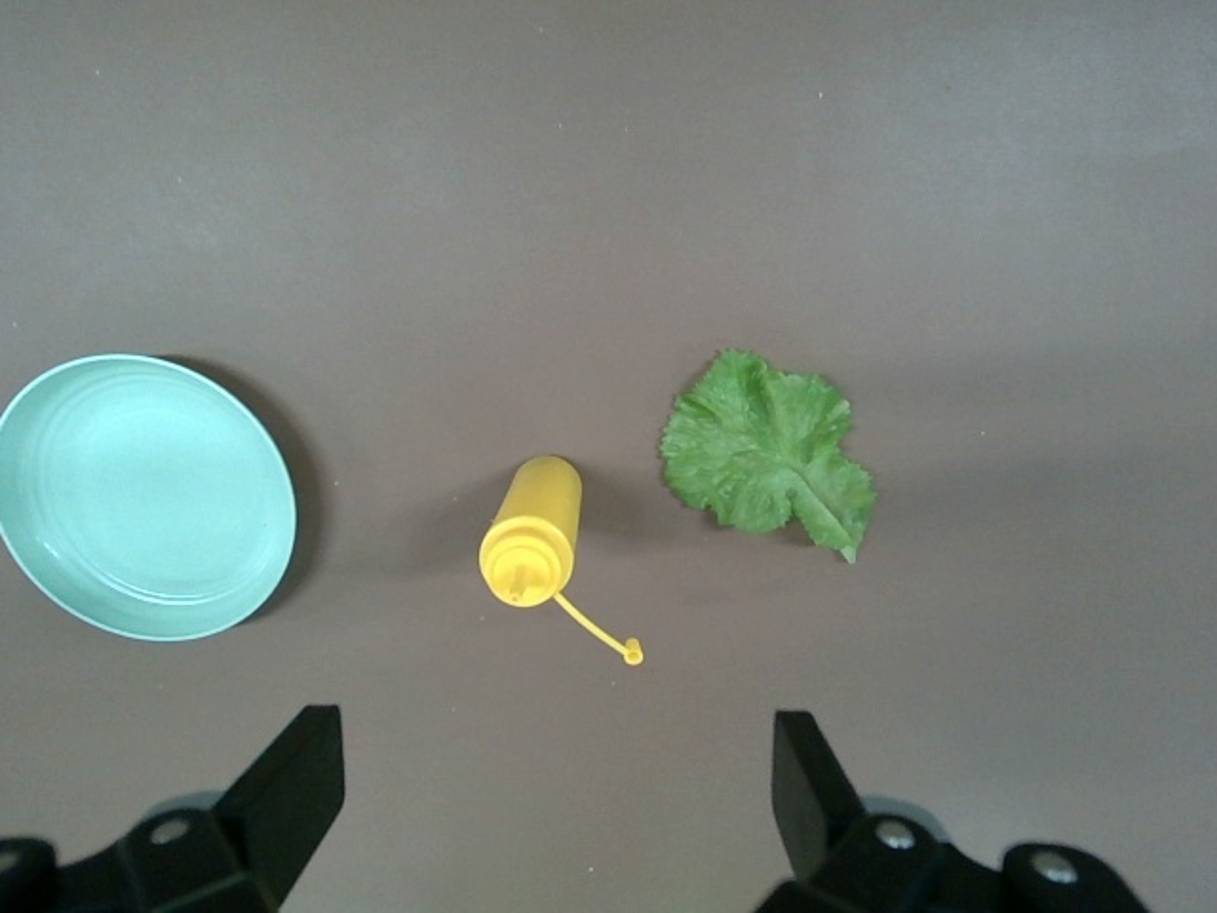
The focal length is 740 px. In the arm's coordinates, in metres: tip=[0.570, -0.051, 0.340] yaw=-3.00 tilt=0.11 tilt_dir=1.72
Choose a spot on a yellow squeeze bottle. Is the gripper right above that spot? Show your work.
Yellow squeeze bottle: at (525, 556)
Spot straight below the gripper: (591, 433)
Offset right in the picture ≈ -0.030 m
Offset up in the picture ≈ -0.031 m
Picture right, in the arm's axes = (cos(yaw), sin(yaw)) = (cos(-3.00), sin(-3.00)) = (-0.990, -0.141)
Picture up, in the arm's axes = (-sin(yaw), cos(yaw)) = (0.141, -0.990)
Move = offset right × picture right + offset up × picture up = -0.030 × (-0.990, -0.141) + (-0.031) × (0.141, -0.990) = (0.025, 0.035) m
Target = tip + move = (0.570, -0.051) + (0.025, 0.035) = (0.595, -0.016) m
Length of the move = √(0.025² + 0.035²) = 0.043 m
Lined up (within 0.02 m)? 0.043 ≥ 0.02, so no
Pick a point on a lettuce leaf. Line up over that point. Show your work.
Lettuce leaf: at (750, 447)
Spot straight below the gripper: (591, 433)
Offset right in the picture ≈ 0.106 m
Offset up in the picture ≈ -0.010 m
Picture right, in the arm's axes = (cos(yaw), sin(yaw)) = (cos(-3.00), sin(-3.00)) = (-0.990, -0.141)
Picture up, in the arm's axes = (-sin(yaw), cos(yaw)) = (0.141, -0.990)
Move = offset right × picture right + offset up × picture up = 0.106 × (-0.990, -0.141) + (-0.010) × (0.141, -0.990) = (-0.106, -0.005) m
Target = tip + move = (0.570, -0.051) + (-0.106, -0.005) = (0.464, -0.056) m
Length of the move = √((-0.106)² + (-0.005)²) = 0.106 m
Lined up before the move (within 0.02 m)? 0.106 ≥ 0.02, so no
